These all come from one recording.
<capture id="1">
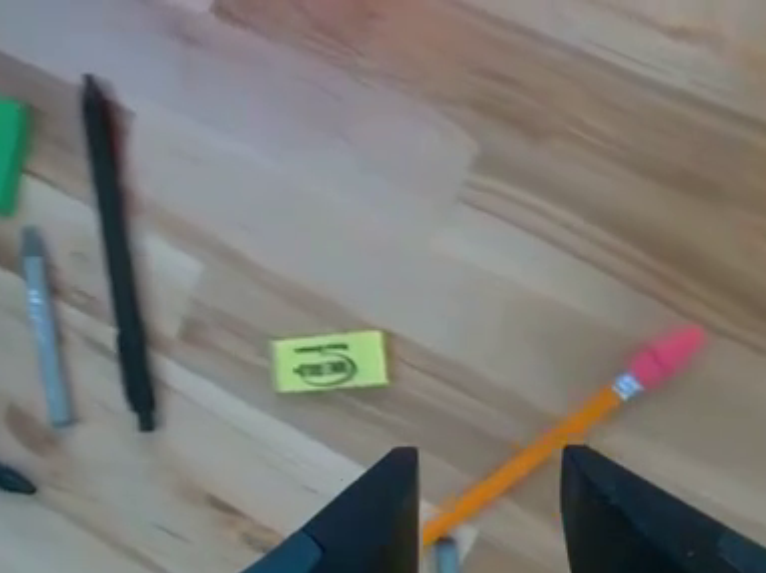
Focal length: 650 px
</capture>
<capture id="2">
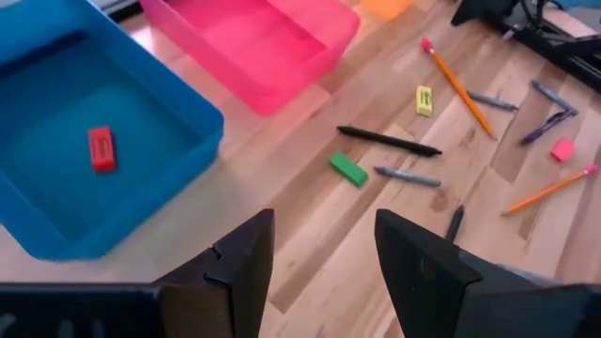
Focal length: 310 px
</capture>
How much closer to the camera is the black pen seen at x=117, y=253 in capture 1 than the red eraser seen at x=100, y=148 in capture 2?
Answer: 5.2cm
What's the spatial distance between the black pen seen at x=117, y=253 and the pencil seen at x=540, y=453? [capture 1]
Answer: 18.8cm
